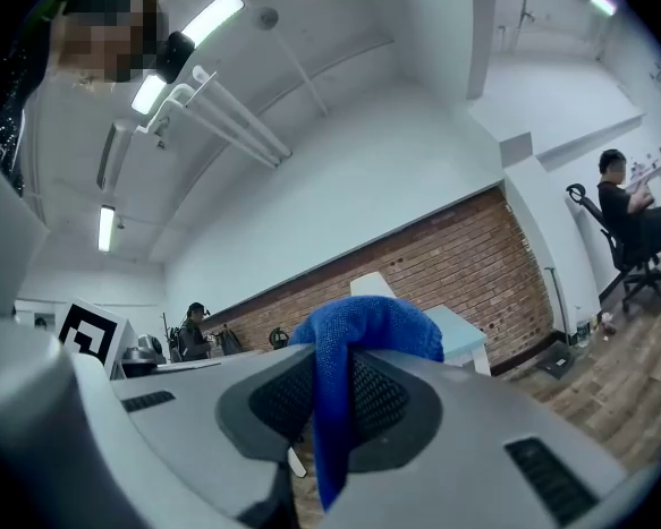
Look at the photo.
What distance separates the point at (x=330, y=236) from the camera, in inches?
Roughly 59in
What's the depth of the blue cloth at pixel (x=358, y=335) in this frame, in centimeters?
Roughly 9cm
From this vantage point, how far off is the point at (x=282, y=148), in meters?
Roughly 1.75m
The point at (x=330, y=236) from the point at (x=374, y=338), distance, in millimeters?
Roughly 1428mm
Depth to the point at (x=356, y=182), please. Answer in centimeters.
Roughly 144cm
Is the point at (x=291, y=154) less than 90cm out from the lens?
No
